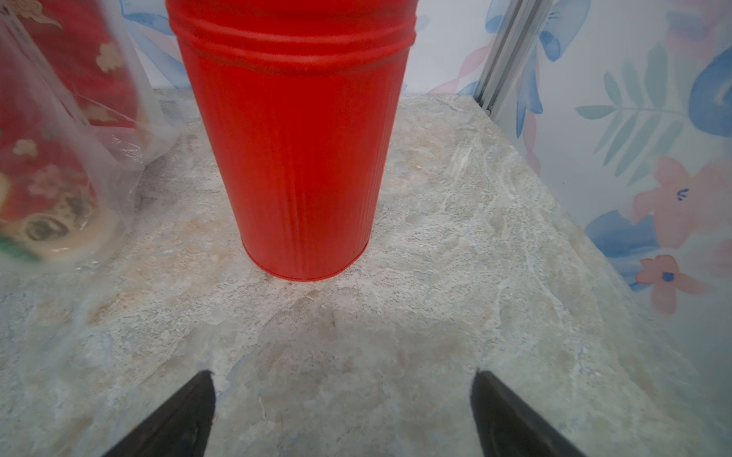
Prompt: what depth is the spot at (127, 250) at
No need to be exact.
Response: Depth: 0.19 m.

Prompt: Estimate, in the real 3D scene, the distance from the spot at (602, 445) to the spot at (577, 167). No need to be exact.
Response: 0.27 m

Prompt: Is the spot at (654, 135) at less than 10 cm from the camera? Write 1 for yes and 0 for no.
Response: 0

